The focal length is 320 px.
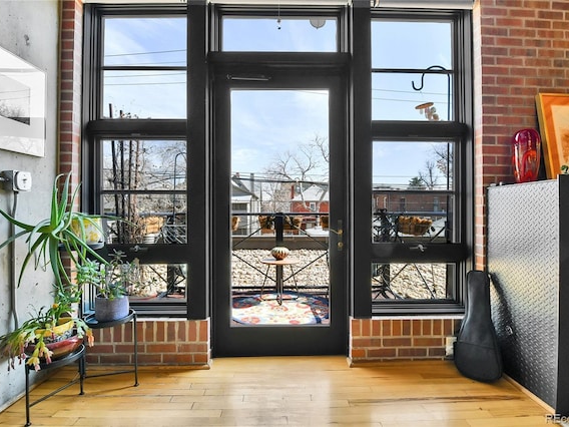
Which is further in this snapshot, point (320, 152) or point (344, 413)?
point (320, 152)

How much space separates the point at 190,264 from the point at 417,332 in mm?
1633

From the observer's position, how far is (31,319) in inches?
75.7

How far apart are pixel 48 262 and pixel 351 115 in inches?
84.9

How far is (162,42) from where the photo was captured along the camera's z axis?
7.71ft

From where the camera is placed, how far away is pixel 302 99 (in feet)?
7.80

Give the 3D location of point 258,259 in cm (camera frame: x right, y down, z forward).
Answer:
(-19, 35, 247)

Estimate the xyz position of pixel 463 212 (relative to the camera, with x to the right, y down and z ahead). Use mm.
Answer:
(1311, -4, 2350)

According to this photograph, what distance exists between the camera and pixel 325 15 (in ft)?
7.79

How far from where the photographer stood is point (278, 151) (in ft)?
7.83

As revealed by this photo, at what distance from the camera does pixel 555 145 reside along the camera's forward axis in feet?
6.95

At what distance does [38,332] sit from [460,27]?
3272 mm

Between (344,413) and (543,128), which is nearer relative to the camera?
(344,413)

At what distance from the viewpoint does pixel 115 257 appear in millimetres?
2240

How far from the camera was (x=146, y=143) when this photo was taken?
2334 mm

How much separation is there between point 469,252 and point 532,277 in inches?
20.2

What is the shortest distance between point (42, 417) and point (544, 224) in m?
2.82

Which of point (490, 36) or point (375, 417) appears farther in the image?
point (490, 36)

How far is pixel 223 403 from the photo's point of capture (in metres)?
1.79

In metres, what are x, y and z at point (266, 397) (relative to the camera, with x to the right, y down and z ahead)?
(-0.10, 1.04, 1.83)

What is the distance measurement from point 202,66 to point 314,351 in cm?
215
